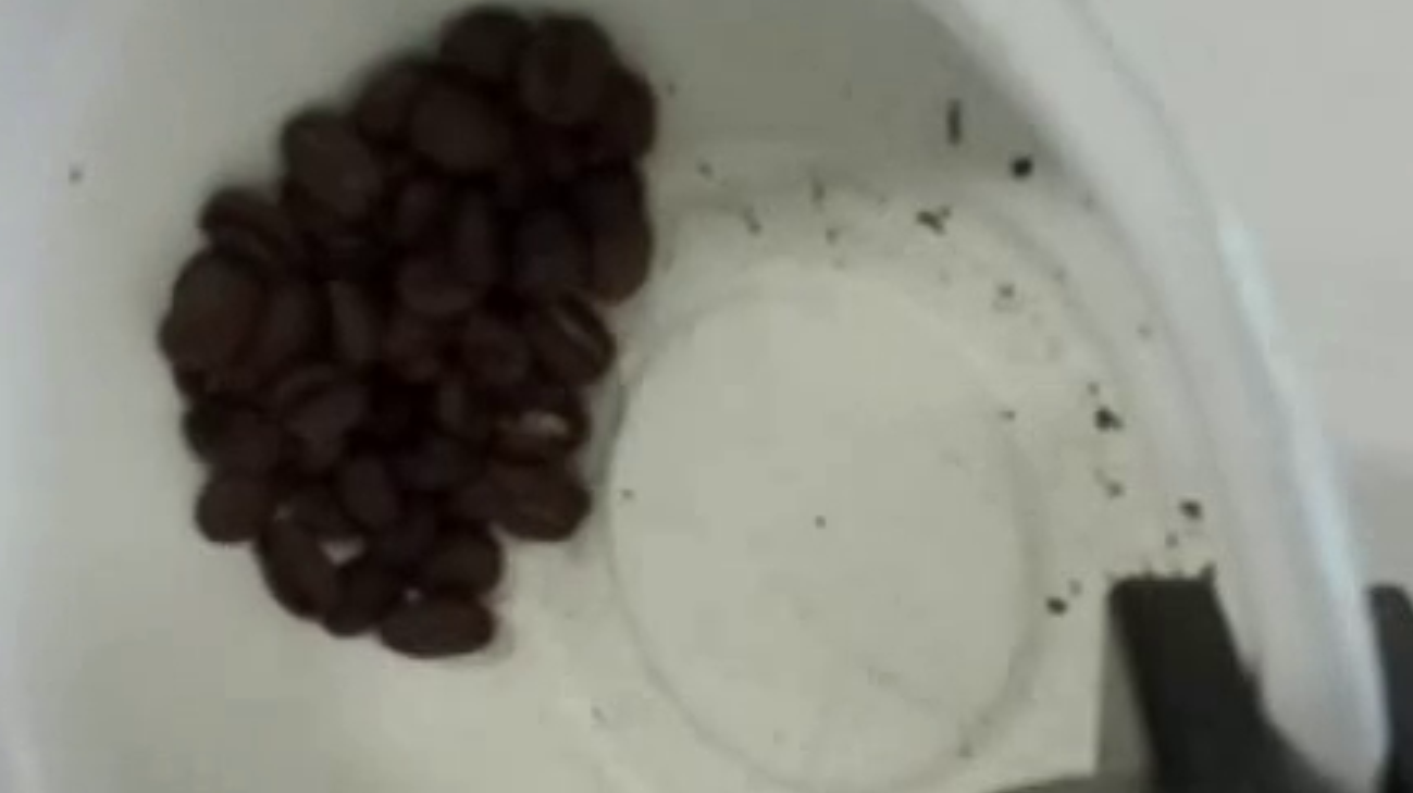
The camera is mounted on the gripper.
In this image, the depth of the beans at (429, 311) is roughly 0.208 m.
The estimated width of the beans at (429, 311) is 0.040 m.
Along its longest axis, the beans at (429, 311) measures 0.060 m.
